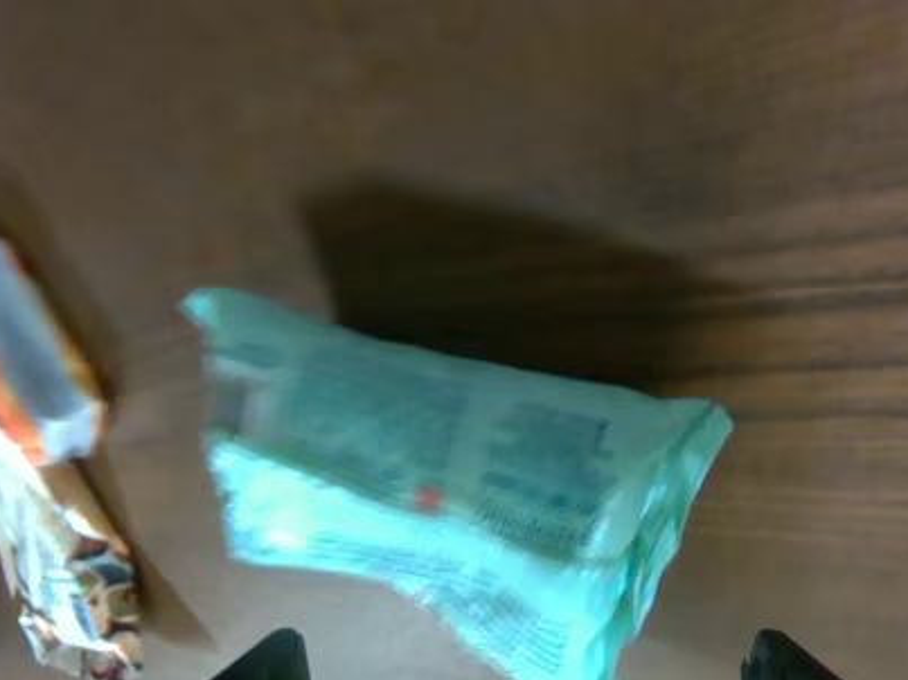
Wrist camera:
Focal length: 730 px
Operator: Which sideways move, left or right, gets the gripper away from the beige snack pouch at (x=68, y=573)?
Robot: right
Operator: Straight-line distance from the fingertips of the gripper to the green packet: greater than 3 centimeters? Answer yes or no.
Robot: yes
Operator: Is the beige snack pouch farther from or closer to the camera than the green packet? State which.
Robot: farther
